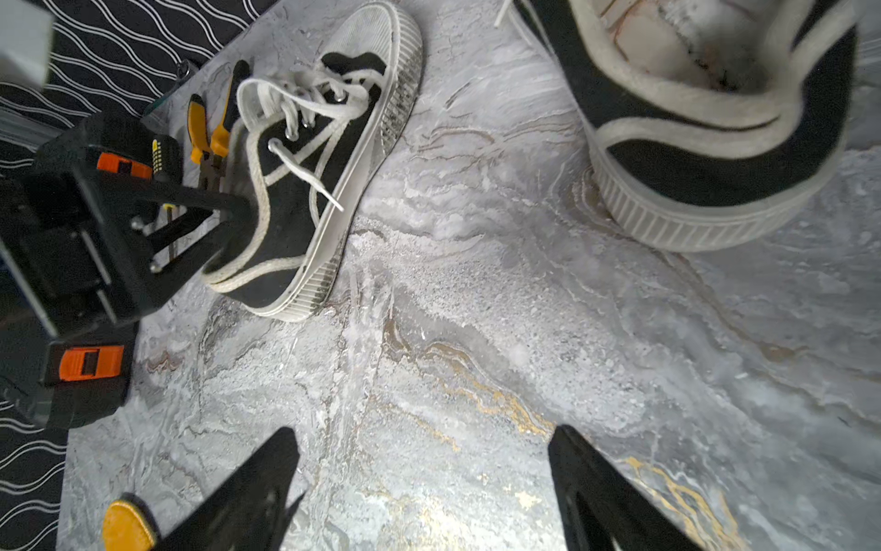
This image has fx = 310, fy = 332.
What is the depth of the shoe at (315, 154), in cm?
22.8
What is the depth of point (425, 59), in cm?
25.0
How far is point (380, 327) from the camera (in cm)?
23.5
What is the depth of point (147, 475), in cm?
34.6
